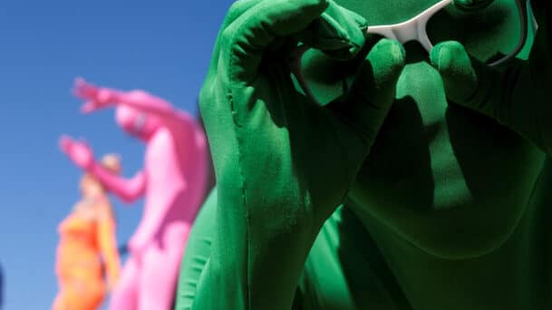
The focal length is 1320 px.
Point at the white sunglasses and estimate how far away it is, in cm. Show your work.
Location: (421, 35)
Edge pixels: (292, 60), (526, 14)
Apparent size = sqrt((526 - 292)**2 + (60 - 14)**2) = 238 px
Physical size ~ 14.0 cm
Depth = focal length * physical size / apparent size = 1320 * 14.0 / 238 = 77.6 cm
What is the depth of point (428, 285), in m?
0.848
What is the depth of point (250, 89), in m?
0.735
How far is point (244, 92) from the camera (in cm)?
73.4
